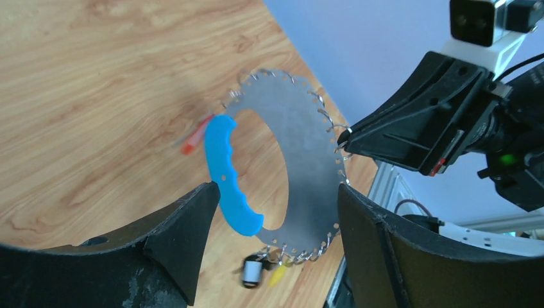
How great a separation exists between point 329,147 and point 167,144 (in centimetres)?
24.5

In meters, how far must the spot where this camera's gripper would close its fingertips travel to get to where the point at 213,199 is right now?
0.034

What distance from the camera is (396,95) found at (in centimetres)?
24.9

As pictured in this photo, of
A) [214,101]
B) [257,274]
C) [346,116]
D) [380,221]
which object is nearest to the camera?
[380,221]

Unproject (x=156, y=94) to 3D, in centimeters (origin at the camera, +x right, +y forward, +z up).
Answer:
(-16.7, 38.4, 8.6)

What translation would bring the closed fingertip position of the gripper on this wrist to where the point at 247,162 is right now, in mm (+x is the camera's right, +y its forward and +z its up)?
(-46, 300, 9)

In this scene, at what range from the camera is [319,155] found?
0.211 meters

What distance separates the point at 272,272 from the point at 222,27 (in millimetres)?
438

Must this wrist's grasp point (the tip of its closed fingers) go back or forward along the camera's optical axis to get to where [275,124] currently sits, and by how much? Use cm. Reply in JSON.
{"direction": "forward", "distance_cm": 6.1}

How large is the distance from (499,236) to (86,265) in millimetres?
550

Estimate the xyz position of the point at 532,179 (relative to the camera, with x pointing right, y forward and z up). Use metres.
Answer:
(0.258, 0.277, -0.023)

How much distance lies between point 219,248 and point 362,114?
1.766ft

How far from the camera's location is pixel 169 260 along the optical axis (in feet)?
0.289

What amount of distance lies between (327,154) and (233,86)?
1.052ft

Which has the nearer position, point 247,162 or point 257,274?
point 257,274

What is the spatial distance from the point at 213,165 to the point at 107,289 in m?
0.133

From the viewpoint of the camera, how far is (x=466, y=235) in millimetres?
441

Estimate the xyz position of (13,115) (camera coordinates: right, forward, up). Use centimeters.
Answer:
(-26.3, 27.4, 4.1)

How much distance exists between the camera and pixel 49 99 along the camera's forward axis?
298mm

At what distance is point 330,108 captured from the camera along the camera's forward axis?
0.674 metres

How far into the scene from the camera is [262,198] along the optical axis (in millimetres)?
445

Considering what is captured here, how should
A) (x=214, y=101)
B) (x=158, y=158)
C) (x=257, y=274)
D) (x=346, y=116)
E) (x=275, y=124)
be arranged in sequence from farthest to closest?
1. (x=346, y=116)
2. (x=214, y=101)
3. (x=257, y=274)
4. (x=158, y=158)
5. (x=275, y=124)

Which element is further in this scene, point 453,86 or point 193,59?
point 193,59

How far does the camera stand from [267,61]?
572mm

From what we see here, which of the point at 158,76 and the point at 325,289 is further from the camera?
the point at 325,289

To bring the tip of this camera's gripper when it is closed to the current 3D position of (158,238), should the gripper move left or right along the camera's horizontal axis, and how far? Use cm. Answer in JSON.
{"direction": "left", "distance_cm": 3.3}

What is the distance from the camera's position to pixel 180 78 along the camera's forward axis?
419mm
